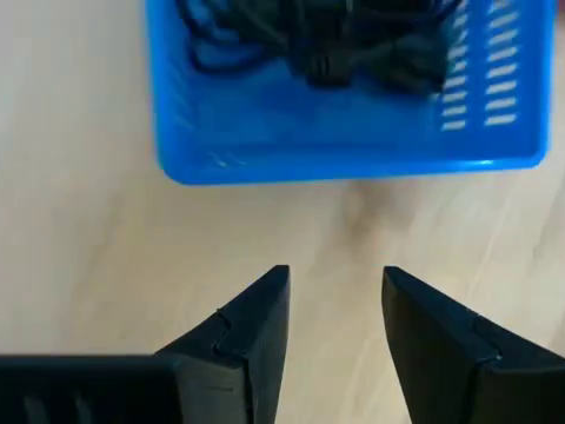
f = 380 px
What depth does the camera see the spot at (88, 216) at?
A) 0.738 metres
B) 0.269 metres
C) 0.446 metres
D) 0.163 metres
D
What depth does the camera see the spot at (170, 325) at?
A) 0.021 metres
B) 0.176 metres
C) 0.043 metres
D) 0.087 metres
B
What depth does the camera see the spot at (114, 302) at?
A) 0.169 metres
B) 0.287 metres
A
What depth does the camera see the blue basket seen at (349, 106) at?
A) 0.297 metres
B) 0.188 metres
B
